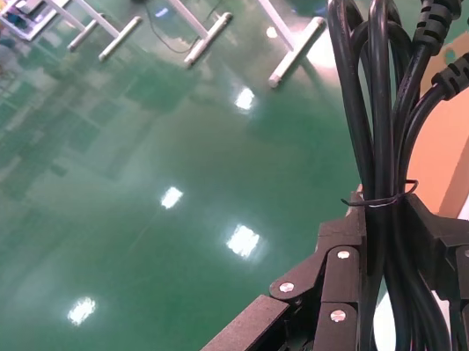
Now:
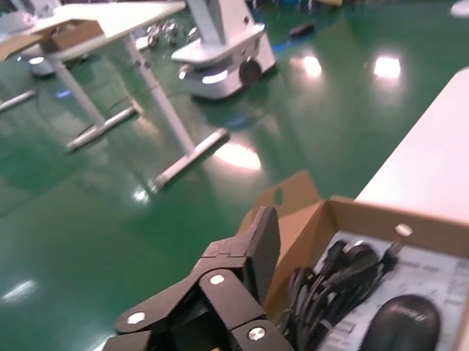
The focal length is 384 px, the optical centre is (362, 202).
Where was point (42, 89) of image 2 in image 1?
[143, 12]
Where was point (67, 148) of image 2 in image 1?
[185, 64]
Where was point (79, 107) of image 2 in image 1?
[183, 21]
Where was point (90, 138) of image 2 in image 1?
[201, 50]
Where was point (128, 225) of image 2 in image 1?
[257, 126]
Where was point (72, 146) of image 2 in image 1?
[189, 61]
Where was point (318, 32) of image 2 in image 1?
out of view
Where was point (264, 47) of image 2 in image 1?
out of view
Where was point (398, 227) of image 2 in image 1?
out of view
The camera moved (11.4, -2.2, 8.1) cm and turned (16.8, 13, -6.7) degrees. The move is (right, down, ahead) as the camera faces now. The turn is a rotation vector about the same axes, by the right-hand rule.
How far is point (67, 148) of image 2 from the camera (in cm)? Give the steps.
Match in image 1: (185, 64)
Lens distortion: small
With the camera's turn undone = (185, 64) rotated by (-16.8, -13, 6.7) degrees = (96, 147)
Shift in x = 96 - 67 = 29 px
Pixels from centre = 96 - 362 = -266 px
Depth = (focal length * move right - pixels from centre * move ahead) / shift = (384 * 11.4 - (-266) * 8.1) / 29 = (4377.6 - (-2154.6)) / 29 = 6532.2 / 29 = 225.2 cm
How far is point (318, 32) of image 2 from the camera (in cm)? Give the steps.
Match in image 1: out of view, so can't triangulate
Depth ≈ 304.6 cm
